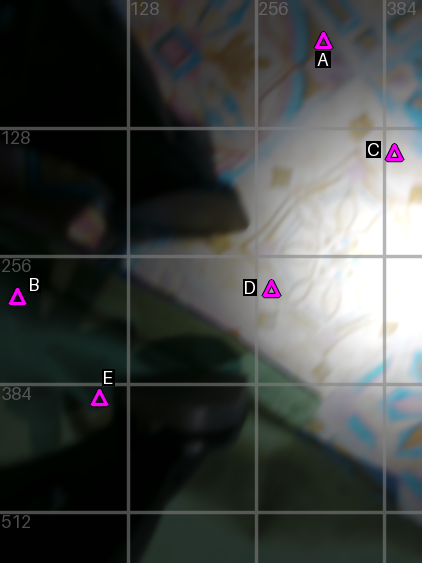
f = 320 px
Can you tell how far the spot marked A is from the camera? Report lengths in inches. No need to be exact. 4
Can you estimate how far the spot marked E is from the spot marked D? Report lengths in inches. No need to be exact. 3
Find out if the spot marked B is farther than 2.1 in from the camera yes
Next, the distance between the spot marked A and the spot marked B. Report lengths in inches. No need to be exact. 5
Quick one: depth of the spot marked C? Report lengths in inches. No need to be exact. 5
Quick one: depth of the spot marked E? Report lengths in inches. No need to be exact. 4
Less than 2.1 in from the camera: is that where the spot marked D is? no
